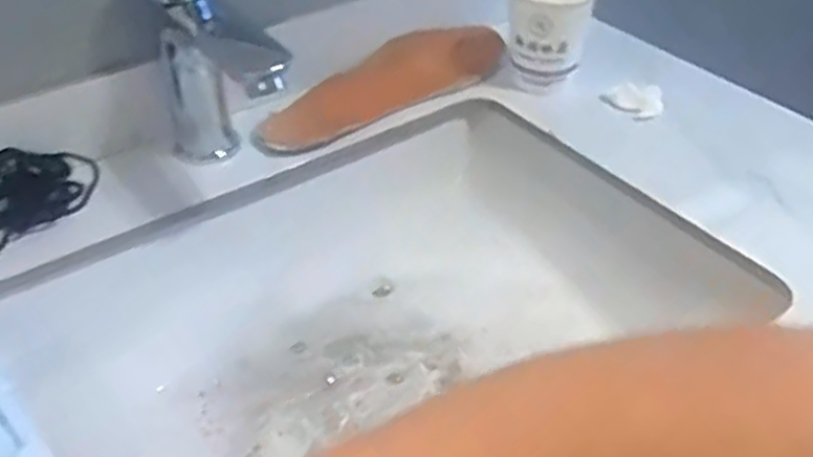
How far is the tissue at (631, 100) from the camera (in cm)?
66.2
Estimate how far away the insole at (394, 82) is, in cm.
67.1
